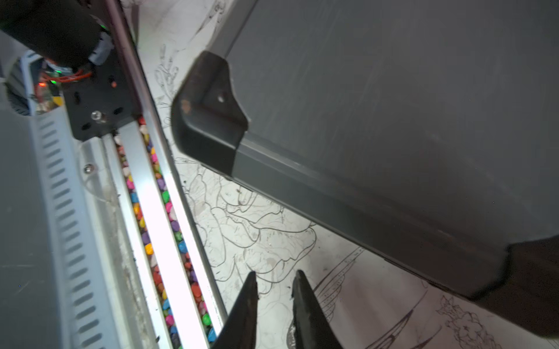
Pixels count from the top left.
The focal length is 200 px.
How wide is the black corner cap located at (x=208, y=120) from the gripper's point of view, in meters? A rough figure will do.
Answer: around 0.04 meters
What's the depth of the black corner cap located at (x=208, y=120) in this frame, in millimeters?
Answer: around 95 millimeters
